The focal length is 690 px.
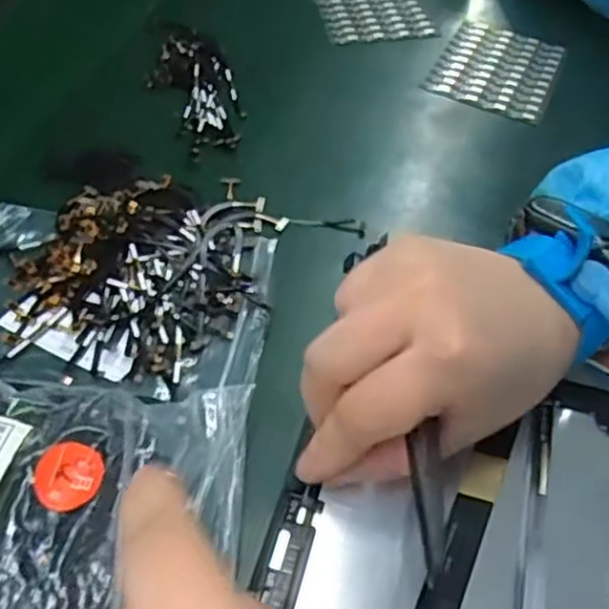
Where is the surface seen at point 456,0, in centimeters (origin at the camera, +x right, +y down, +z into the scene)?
(14.4, -28.7, 60.6)

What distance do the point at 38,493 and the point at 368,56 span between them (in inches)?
13.50

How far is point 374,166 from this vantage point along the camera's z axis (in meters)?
0.403

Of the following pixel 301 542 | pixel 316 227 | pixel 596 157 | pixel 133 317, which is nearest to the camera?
pixel 301 542

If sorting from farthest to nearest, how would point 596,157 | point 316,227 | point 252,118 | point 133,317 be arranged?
1. point 252,118
2. point 316,227
3. point 133,317
4. point 596,157

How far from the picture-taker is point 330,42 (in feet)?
1.585

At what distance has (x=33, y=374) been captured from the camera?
1.035 feet

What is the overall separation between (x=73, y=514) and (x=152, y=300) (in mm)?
101

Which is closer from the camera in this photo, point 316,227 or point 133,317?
point 133,317

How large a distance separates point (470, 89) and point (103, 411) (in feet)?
1.010

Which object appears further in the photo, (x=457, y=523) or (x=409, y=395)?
(x=457, y=523)

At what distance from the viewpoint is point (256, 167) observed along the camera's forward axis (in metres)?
0.393

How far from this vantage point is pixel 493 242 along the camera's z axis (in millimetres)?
373

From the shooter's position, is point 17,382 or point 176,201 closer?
point 17,382

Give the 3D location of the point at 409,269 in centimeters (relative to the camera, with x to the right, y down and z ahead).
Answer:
(3.6, -1.2, 23.7)

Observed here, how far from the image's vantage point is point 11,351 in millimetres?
324

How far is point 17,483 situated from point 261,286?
0.131m

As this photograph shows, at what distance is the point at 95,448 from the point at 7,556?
4.5 cm

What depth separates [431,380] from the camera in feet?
0.706

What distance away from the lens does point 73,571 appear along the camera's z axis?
0.261 metres

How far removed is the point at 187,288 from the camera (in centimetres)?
34.0

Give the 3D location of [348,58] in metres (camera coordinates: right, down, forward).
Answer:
(0.031, -0.175, 0.468)

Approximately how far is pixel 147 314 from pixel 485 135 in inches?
9.31
